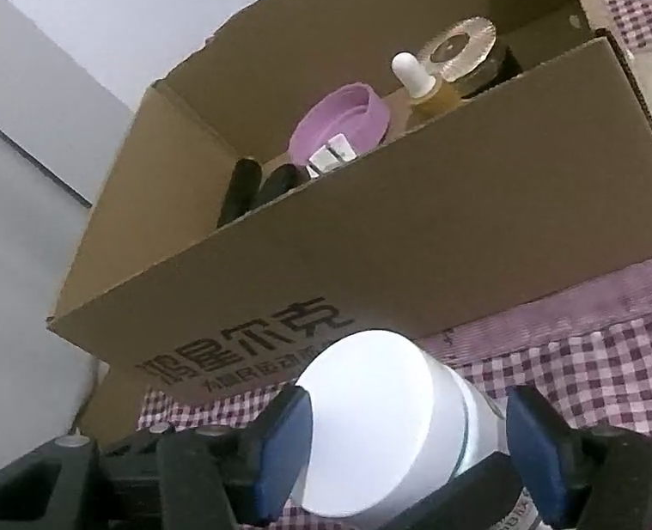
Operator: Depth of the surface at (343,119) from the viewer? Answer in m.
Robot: 0.437 meters
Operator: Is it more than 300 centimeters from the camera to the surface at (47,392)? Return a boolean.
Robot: False
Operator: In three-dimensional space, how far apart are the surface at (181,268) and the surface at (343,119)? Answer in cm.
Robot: 20.8 centimeters
